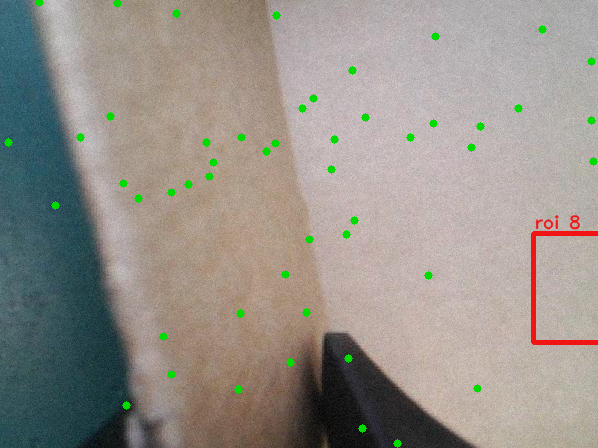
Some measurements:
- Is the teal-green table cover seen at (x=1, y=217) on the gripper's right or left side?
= left
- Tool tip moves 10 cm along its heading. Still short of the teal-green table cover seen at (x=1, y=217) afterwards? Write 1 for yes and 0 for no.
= 0
